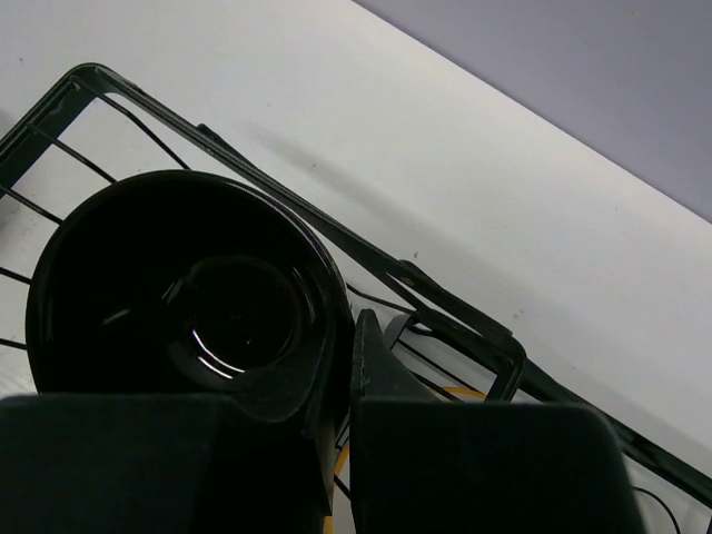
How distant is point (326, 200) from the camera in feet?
0.963

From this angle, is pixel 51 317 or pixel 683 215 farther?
pixel 683 215

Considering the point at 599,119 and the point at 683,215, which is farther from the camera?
the point at 683,215

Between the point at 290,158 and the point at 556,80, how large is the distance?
18.7cm

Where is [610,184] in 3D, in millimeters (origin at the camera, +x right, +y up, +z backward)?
(185, 61, -327)

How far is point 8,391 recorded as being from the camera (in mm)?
248

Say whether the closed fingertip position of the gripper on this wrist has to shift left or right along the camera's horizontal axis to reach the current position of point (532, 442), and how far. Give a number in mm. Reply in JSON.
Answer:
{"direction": "right", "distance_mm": 17}

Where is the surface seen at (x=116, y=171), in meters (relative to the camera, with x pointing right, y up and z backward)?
(-0.159, 0.059, -0.277)

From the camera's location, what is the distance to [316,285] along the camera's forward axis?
148mm

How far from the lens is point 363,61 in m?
0.313

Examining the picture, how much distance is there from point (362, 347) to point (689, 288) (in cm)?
32.6

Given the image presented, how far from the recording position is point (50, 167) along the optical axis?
27.1 cm

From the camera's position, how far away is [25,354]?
253 millimetres

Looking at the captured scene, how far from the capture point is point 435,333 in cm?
28.7

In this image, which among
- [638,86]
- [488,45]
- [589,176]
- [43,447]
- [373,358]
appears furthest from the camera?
[589,176]

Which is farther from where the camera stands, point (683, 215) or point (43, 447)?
point (683, 215)

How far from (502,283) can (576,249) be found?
6.4 cm

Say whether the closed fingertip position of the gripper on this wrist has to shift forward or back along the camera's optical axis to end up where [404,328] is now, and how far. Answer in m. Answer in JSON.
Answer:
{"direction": "forward", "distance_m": 0.135}

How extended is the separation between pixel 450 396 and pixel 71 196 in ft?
0.886

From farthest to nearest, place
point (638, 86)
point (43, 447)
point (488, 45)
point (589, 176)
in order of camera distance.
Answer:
point (589, 176)
point (488, 45)
point (638, 86)
point (43, 447)

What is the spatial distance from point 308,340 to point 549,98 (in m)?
0.283

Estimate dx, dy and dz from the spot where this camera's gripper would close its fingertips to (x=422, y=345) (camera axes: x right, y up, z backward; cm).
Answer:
(4.3, -3.4, -13.7)

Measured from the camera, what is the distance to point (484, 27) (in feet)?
0.935

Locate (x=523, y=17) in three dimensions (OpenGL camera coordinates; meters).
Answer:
(0.097, 0.151, -0.264)

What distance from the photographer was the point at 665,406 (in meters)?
0.305

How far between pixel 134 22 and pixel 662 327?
0.430 metres

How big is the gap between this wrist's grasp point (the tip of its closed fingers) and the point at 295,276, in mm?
27
